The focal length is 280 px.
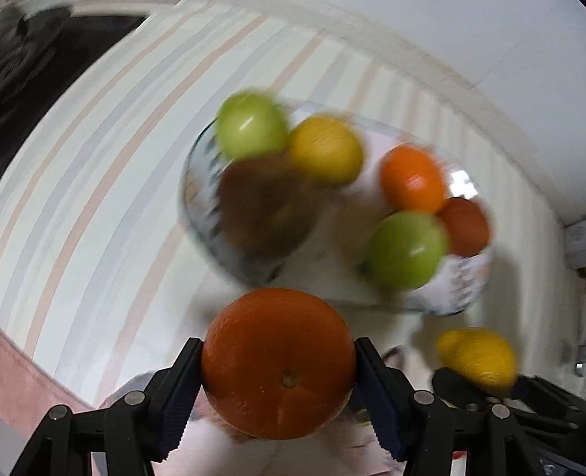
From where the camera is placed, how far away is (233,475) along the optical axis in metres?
0.151

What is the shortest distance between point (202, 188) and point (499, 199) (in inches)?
13.75

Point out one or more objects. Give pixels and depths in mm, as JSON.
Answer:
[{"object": "plate", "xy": [464, 284], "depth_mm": 241}, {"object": "yellow citrus", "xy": [477, 358], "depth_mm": 123}]

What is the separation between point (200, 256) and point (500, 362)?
20.8 centimetres

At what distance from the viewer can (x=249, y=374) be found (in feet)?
0.267

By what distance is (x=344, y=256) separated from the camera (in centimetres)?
20.9

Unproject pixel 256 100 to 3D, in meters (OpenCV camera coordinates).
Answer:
(-0.023, -0.094, 0.174)

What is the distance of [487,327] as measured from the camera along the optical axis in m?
0.236

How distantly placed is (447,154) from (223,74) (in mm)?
264

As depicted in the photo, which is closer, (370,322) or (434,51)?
(370,322)

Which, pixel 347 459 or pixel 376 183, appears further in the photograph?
pixel 376 183

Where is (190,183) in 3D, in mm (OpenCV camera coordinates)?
(-71, -39, 185)

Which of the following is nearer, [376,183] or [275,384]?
[275,384]

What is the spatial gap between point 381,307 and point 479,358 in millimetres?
98

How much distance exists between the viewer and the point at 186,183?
18.3cm

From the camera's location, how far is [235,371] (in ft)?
0.269

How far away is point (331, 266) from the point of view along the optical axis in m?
0.206

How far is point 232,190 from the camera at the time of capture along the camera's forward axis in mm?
149
